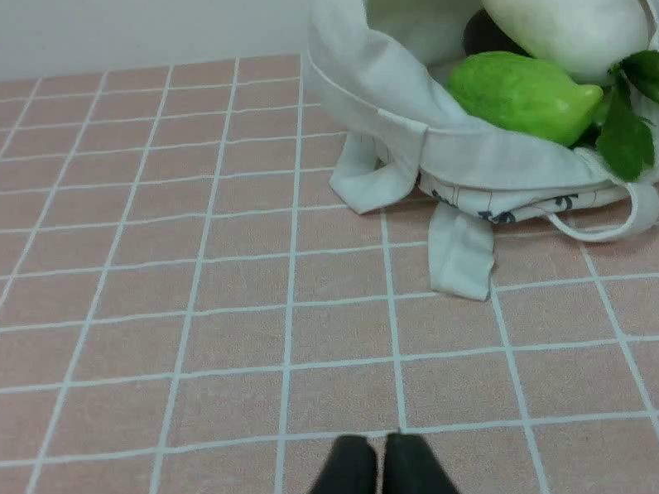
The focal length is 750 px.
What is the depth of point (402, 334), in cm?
33.0
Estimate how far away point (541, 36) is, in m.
0.393
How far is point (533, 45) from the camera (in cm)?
40.2
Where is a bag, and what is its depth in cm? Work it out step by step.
Position in the image: (502, 177)
Edges: (303, 65), (633, 233)
Apparent size = √((633 − 303)² + (233 − 65)²) = 370 px
Physical size ≈ 17.6 cm
Depth = focal length × physical size ÷ apparent size = 750 × 17.6 ÷ 370 = 35.7 cm
